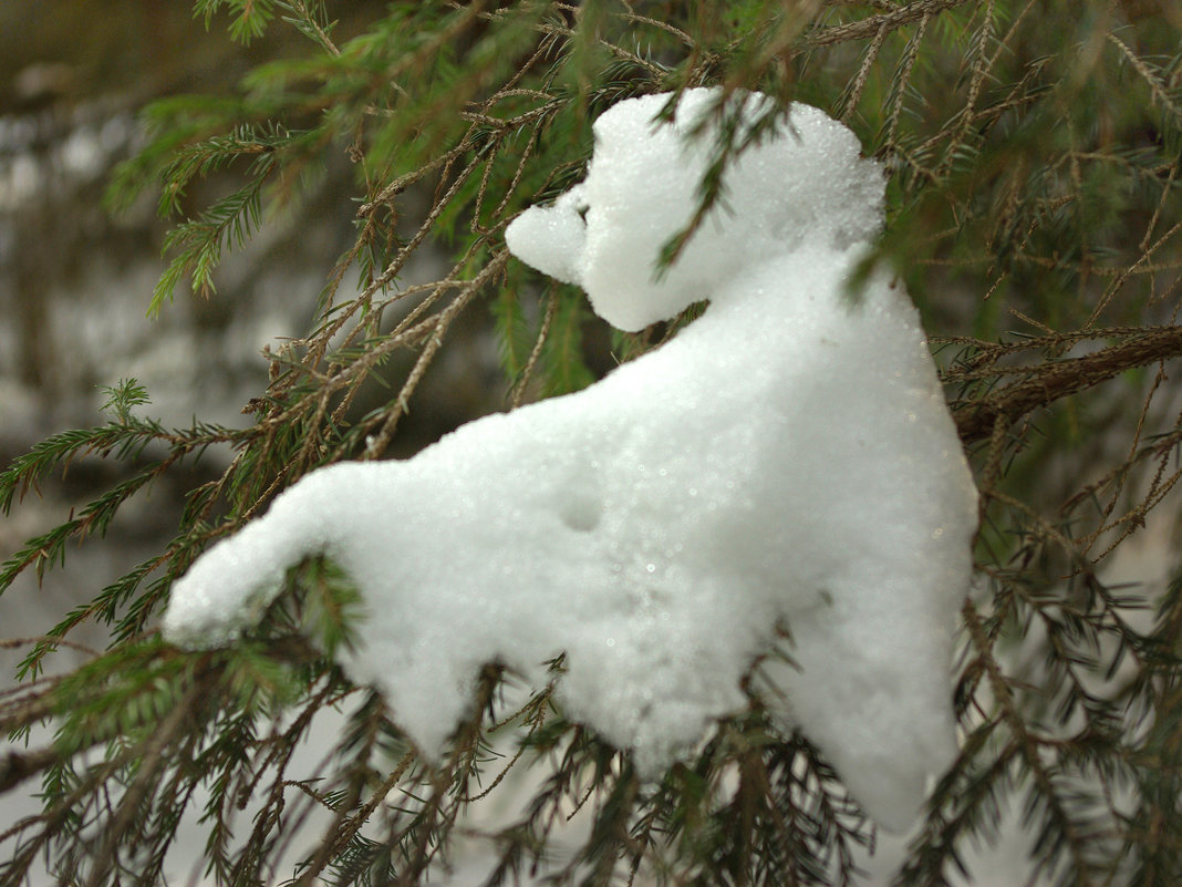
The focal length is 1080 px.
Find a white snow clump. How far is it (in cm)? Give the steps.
Location: (672, 486)
Edge pixels: (175, 640), (920, 344)
Apparent size = √((920 - 175)² + (640 - 344)²) = 802 px
Real size ≈ 25.0 cm
Depth = focal length · real size / apparent size = 1080 · 25.0 / 802 = 33.7 cm
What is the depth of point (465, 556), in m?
0.334
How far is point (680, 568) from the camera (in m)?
0.332
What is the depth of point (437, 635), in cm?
32.8
